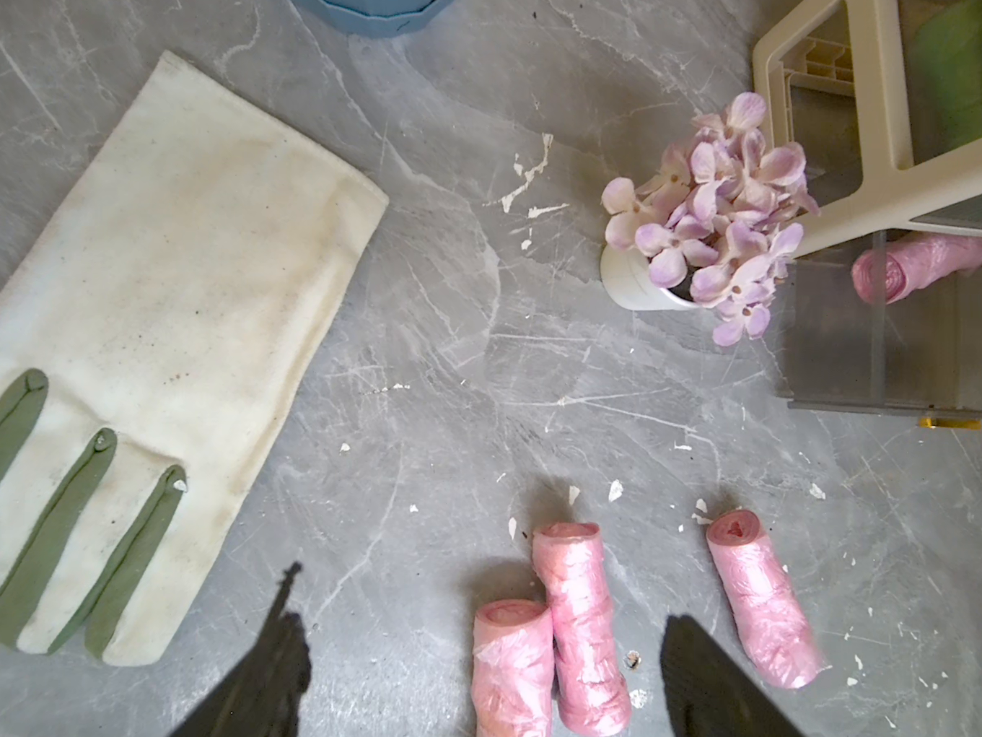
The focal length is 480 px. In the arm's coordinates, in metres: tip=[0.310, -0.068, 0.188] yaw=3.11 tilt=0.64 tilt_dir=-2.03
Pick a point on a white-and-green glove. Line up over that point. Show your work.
White-and-green glove: pixel (68, 488)
Going straight down, the gripper lands at: (383, 503)
Offset right in the image ≈ -0.142 m
Offset up in the image ≈ 0.015 m
Image right, in the arm's axes = (cos(yaw), sin(yaw)) = (cos(3.11), sin(3.11)) = (-1.000, 0.032)
Image up, in the arm's axes = (-sin(yaw), cos(yaw)) = (-0.032, -1.000)
Move = offset right · image right + offset up · image up = -0.142 · (-1.000, 0.032) + 0.015 · (-0.032, -1.000) = (0.142, -0.020) m
Goal = tip + move = (0.310, -0.068) + (0.142, -0.020) = (0.452, -0.088) m
Distance to move = √(0.142² + (-0.020)²) = 0.143 m
Lined up before the move (within 0.02 m)? 0.143 ≥ 0.02, so no
